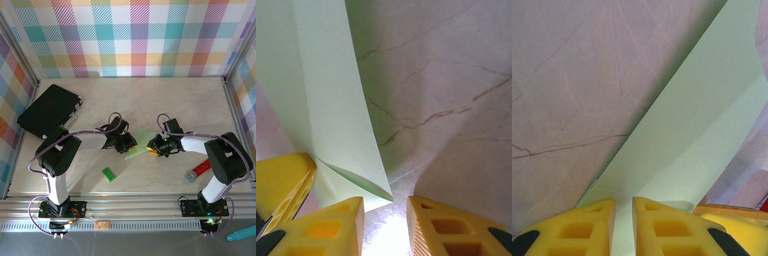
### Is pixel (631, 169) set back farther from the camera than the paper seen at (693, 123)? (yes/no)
no

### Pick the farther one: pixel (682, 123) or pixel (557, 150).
pixel (682, 123)

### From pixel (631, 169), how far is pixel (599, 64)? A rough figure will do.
approx. 49 mm

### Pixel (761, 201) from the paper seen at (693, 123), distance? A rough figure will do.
approx. 337 mm

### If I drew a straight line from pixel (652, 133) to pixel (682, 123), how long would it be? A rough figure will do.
approx. 21 mm

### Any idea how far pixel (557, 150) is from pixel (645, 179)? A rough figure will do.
approx. 52 mm

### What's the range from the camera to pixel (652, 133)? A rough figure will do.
approx. 92 mm

